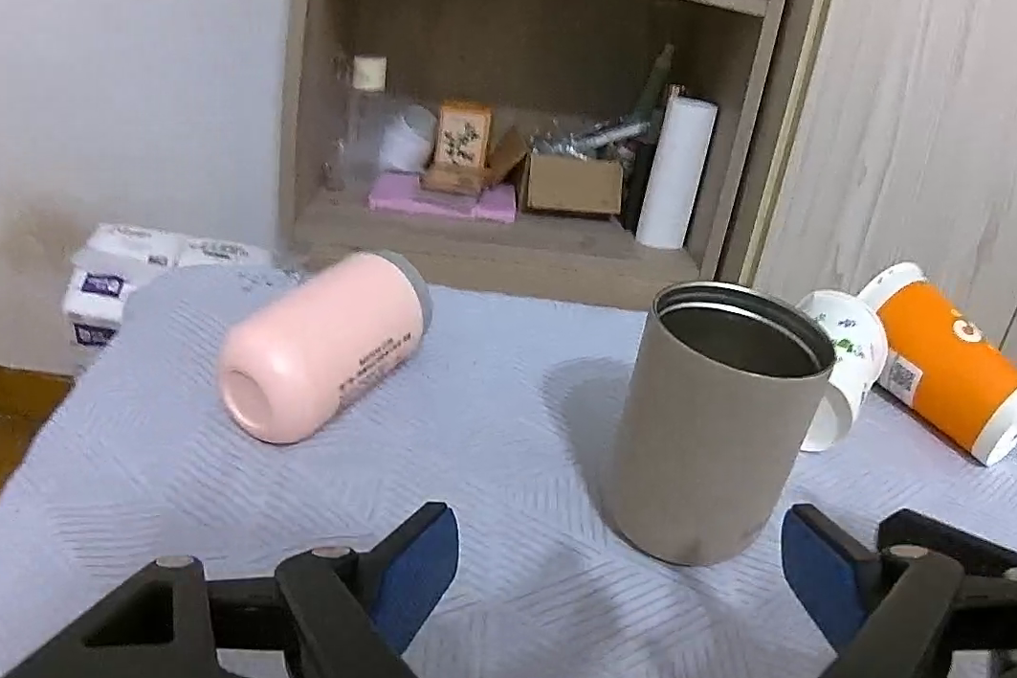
Which half of the photo could you skip when looking for the taupe metal cup seen at (x=715, y=419), right or left?
[1] right [2] left
2
Which side of the image centre has room free of the taupe metal cup seen at (x=715, y=419), left or right?
[1] right [2] left
2
Measured horizontally, which is nearer the right border of the photo: the pink cup seen at (x=322, y=357) or the orange cup seen at (x=954, y=362)?
[1] the orange cup [2] the pink cup
1
In a nearest-first ordering of the taupe metal cup seen at (x=715, y=419) and the orange cup seen at (x=954, y=362) by distance from the camera, would placing the orange cup seen at (x=954, y=362) first be correct or wrong?
[1] wrong [2] correct
1
In the camera image, the orange cup seen at (x=954, y=362) is present on which side of the pink cup seen at (x=322, y=357): right or left?
[1] left [2] right
2
